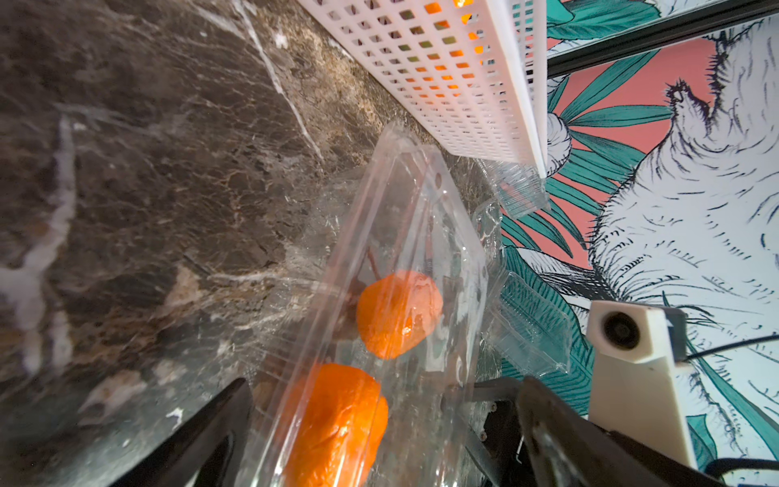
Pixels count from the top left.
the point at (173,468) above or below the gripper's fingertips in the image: below
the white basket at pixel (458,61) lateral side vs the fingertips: right
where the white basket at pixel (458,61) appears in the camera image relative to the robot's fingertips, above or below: above
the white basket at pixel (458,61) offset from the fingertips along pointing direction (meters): 0.119
